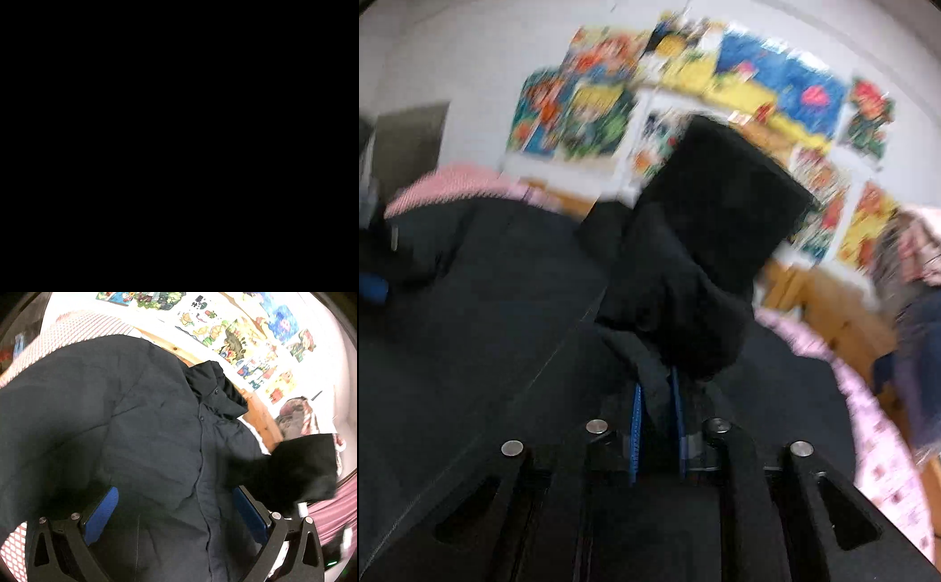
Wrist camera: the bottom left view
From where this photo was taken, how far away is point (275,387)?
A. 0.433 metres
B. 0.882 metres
B.

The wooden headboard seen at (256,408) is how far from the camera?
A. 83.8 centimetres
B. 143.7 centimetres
A.

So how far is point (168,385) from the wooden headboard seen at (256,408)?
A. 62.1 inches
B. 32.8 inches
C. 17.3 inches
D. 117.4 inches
B.

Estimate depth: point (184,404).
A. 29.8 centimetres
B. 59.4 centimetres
A.

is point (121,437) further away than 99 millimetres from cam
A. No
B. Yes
B.

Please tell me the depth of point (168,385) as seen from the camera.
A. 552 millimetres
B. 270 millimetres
B.

